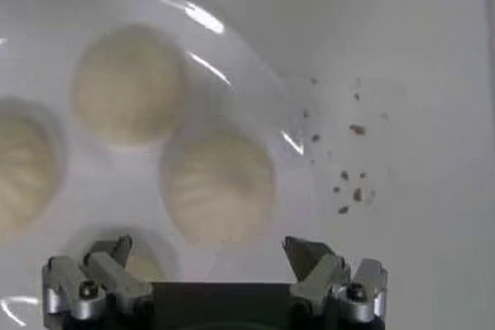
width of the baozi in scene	8.8 centimeters
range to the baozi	31.3 centimeters
